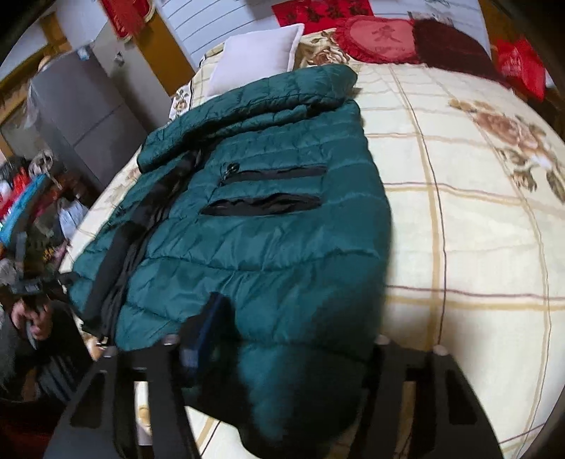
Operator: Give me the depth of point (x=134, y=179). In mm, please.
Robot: 523 millimetres
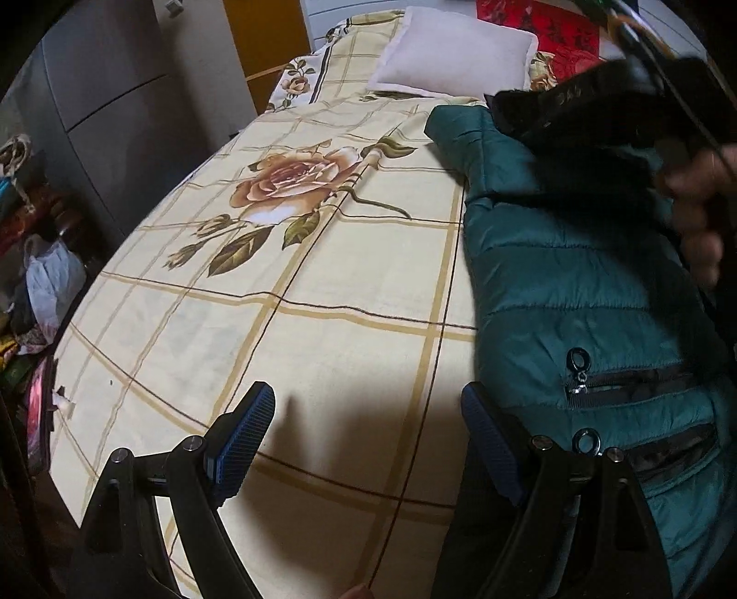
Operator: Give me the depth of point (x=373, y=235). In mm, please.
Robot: 208 millimetres
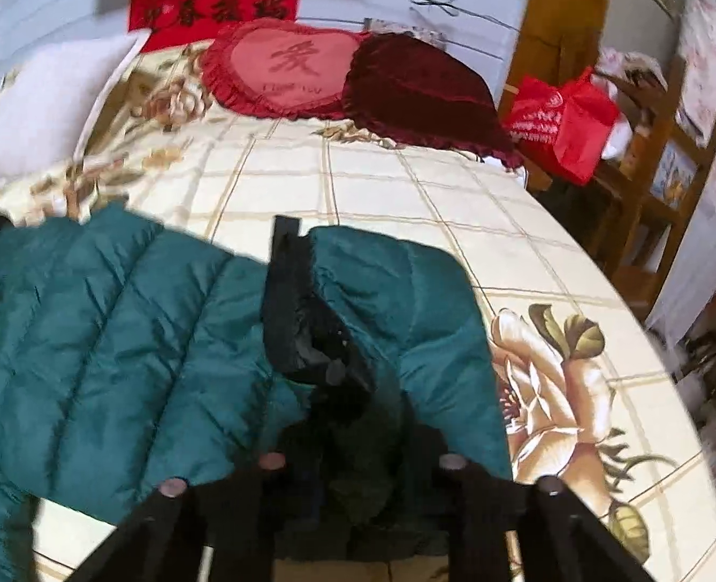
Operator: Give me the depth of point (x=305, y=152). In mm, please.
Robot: 401 millimetres
